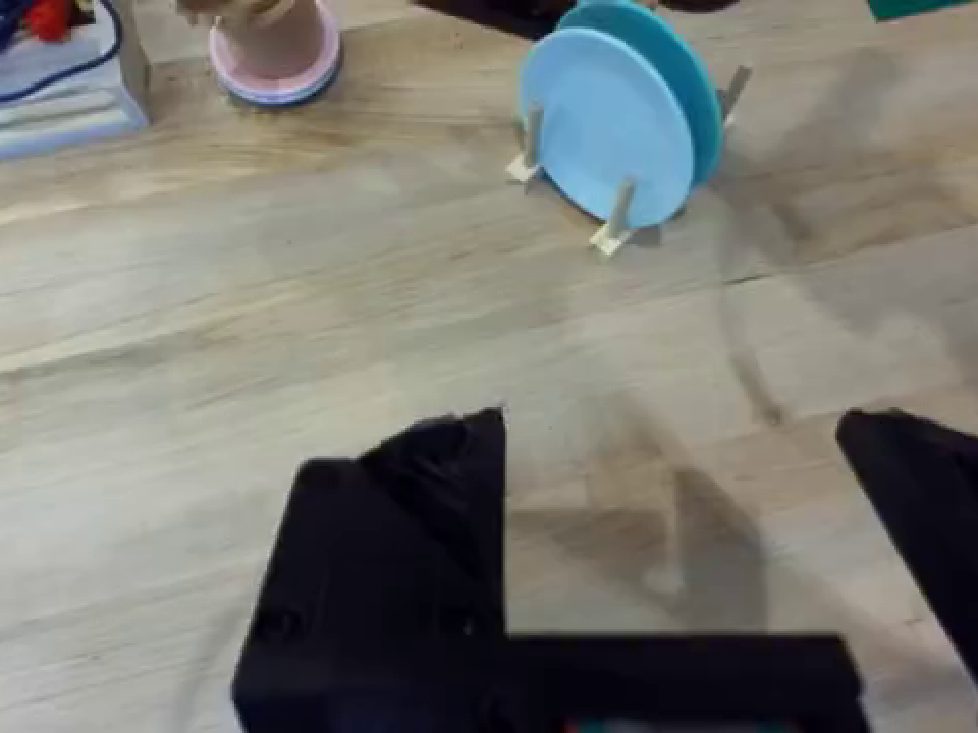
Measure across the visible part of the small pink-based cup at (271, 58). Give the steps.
Real size ≈ 7.8 cm
Edges: (220, 80), (336, 31)
Size in pixels = √((336 − 220)² + (80 − 31)²) = 126 px
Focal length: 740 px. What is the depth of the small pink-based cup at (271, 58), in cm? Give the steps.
Depth = focal length × real size ÷ size in pixels = 740 × 7.8 ÷ 126 = 45.8 cm
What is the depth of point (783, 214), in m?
0.463
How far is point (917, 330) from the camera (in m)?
0.445
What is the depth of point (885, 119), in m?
0.485
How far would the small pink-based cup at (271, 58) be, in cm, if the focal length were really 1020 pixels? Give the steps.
Depth = focal length × real size ÷ size in pixels = 1020 × 7.8 ÷ 126 = 63.1 cm
